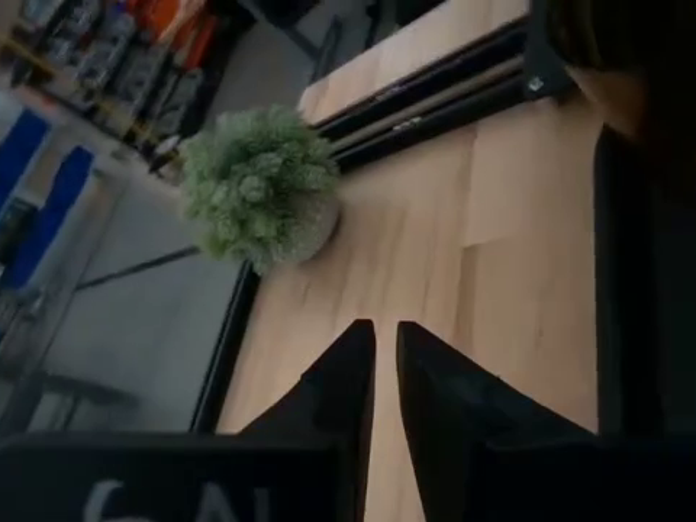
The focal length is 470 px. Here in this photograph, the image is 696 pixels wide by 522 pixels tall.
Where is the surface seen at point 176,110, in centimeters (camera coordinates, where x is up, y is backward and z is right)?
(112.1, -351.0, -128.4)

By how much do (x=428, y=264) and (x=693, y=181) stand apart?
0.160m

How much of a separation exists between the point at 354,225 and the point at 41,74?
11.527 ft

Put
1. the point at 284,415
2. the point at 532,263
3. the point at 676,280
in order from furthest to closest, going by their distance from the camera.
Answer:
the point at 532,263
the point at 676,280
the point at 284,415

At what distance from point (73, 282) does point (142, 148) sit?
1.059m

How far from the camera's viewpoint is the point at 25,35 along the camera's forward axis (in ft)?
9.820

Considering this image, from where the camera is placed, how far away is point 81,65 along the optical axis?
316.9 cm

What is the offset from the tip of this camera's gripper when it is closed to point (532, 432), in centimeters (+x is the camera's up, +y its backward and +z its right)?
(-0.2, 5.0, 1.3)

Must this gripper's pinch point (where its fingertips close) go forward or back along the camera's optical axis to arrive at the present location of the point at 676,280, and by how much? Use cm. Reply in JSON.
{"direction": "forward", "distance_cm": 10.5}

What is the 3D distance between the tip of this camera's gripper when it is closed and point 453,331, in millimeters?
194

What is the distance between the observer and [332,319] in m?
0.377

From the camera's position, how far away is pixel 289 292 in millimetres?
439

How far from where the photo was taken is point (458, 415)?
0.218ft

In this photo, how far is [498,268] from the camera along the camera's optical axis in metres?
0.290

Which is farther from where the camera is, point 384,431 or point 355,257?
point 355,257

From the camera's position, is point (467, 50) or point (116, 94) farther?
point (116, 94)

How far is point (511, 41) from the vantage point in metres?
0.347

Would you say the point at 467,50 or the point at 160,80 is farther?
the point at 160,80

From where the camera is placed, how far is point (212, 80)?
11.975ft

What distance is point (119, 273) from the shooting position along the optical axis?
3310mm

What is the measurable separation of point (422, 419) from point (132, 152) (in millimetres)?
3739

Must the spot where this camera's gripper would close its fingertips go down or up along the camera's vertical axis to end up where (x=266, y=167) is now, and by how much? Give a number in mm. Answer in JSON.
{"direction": "up", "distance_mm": 94}

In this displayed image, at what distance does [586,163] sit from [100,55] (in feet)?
12.270

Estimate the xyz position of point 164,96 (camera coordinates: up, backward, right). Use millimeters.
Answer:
(1214, -3465, -1354)

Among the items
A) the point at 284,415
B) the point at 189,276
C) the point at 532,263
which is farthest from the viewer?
the point at 189,276

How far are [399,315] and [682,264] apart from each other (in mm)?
170

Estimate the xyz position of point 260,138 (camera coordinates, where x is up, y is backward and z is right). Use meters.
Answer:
(0.098, -0.378, -0.070)
